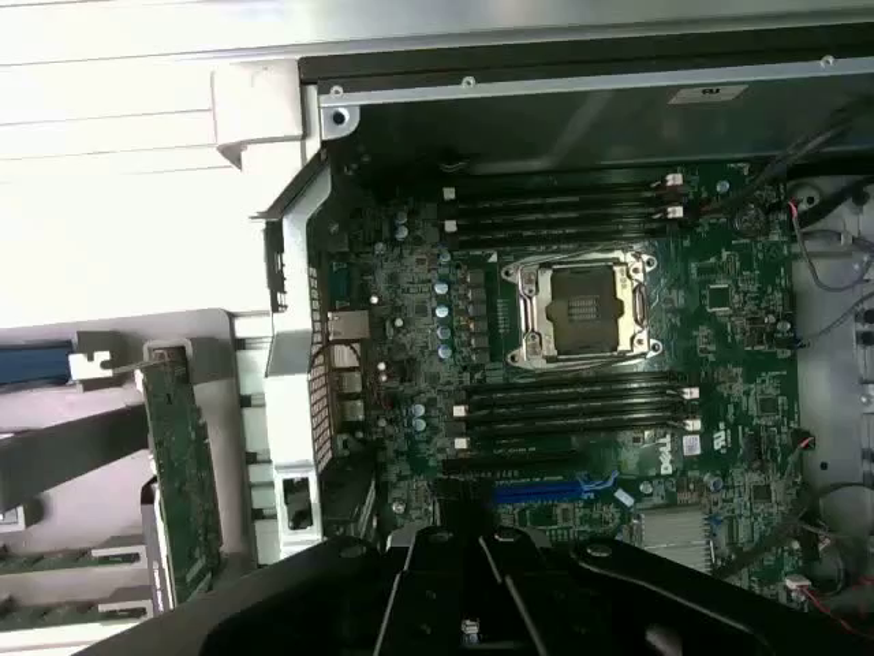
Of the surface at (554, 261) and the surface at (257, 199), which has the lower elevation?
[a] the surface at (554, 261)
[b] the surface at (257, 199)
a
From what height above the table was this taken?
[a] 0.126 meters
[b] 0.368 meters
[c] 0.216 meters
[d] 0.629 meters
b
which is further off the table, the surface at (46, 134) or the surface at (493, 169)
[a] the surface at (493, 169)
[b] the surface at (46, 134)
a
